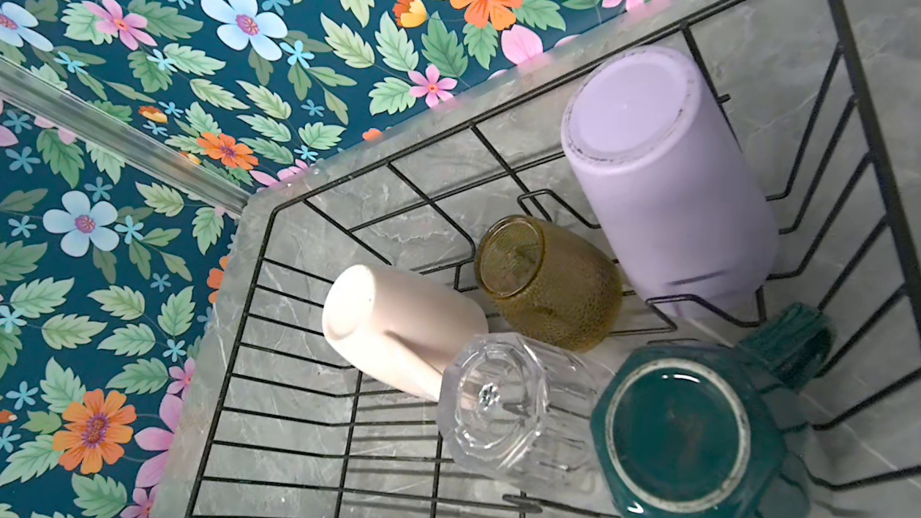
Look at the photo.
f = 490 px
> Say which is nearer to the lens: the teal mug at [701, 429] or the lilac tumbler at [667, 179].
teal mug
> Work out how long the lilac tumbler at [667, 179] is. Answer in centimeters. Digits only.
14.3
